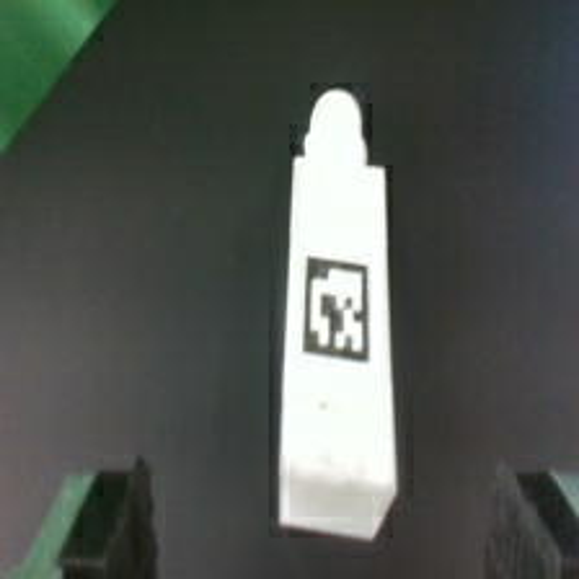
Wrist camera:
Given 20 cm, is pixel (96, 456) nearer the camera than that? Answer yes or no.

Yes.

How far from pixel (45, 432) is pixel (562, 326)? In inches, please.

7.5 in.

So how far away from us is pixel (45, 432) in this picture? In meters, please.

0.139 m.

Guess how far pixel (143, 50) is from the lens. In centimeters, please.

19.7 cm.

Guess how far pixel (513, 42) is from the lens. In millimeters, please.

207 mm.

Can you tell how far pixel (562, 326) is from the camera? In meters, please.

0.158 m.

